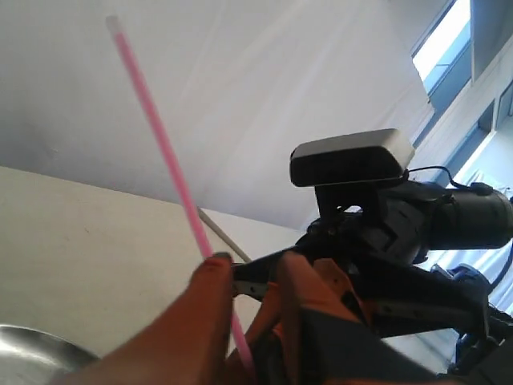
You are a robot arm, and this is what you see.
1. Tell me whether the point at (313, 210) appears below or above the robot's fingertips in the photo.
above
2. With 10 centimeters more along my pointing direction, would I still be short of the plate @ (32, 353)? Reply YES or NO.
YES
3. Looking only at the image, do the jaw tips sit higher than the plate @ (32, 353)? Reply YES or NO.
YES
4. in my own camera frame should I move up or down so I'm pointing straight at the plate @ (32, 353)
down
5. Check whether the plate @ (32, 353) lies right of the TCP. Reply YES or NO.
NO
